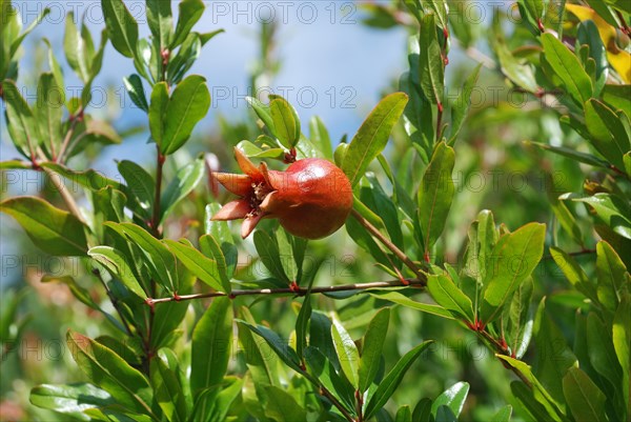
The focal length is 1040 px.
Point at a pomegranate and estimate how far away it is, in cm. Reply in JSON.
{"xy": [288, 197], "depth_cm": 43.5}
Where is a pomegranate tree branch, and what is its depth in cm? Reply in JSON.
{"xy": [290, 290], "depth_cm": 48.2}
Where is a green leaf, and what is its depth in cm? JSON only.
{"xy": [435, 195], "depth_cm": 47.4}
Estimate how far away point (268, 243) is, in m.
0.483
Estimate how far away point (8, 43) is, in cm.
57.4
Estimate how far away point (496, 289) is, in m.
0.446
